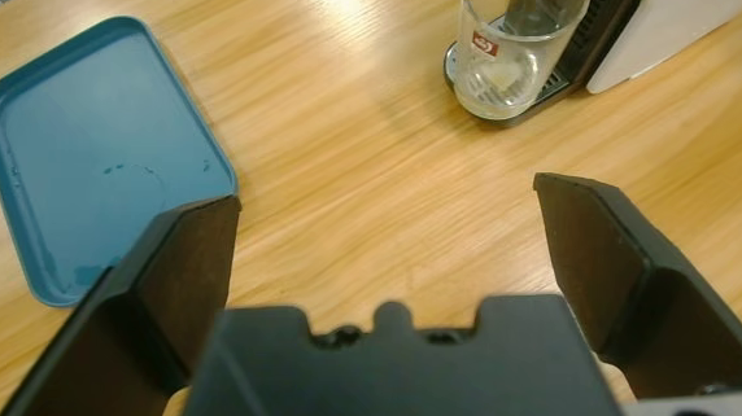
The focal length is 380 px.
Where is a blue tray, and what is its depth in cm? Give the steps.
Pixel: (99, 143)
Opposite edges: (5, 210), (190, 100)
Size in pixels = sqrt((190 - 5)**2 + (210 - 100)**2) = 215 px
Actual size ~ 17.0 cm
Distance from the camera = focal length * actual size / size in pixels = 380 * 17.0 / 215 = 30.0 cm
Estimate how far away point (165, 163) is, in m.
0.317
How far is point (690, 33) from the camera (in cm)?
30.5
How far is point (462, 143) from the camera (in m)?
0.314
